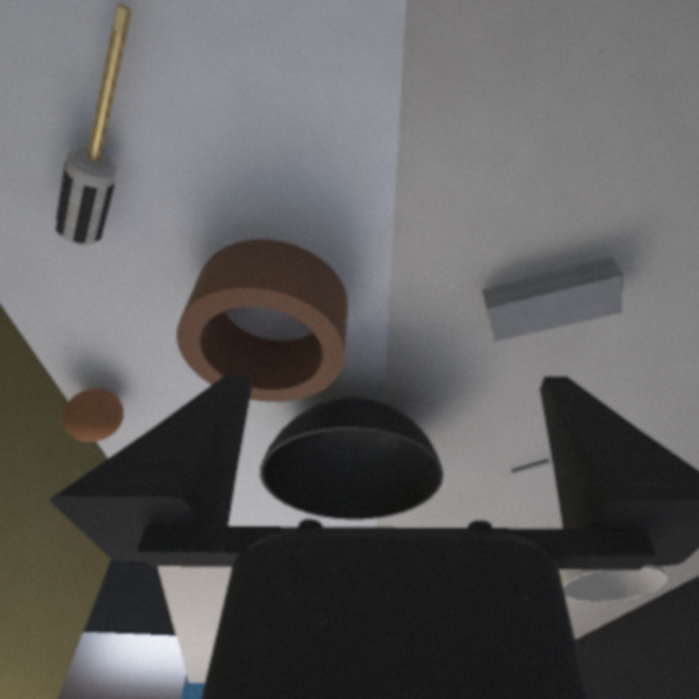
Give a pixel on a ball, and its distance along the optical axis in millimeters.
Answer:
(93, 415), 393 millimeters

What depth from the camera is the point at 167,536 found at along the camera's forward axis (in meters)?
0.11

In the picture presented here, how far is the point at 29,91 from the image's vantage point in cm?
25.0

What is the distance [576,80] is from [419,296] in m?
0.16

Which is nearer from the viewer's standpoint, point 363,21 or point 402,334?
point 363,21

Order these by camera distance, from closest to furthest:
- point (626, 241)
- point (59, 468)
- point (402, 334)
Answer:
point (626, 241), point (402, 334), point (59, 468)

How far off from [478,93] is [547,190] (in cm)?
7.1

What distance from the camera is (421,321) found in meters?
0.35

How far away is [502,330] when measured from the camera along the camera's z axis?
32.5 cm

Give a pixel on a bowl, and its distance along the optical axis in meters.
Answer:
[351, 461], 0.469 meters

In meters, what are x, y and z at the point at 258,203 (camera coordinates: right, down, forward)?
(-0.053, -0.086, 0.287)

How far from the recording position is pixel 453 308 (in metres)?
0.34

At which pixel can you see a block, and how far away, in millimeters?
(555, 300), 303 millimeters

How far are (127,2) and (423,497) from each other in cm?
38.9

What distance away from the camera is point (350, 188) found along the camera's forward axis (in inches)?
10.88

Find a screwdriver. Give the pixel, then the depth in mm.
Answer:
[91, 165], 257 mm

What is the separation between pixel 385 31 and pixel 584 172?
0.433 ft

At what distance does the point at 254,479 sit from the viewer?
0.53 meters

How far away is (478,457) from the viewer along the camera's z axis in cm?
47.9

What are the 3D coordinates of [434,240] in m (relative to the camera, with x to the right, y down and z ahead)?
(0.054, -0.069, 0.298)

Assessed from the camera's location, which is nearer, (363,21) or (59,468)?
(363,21)
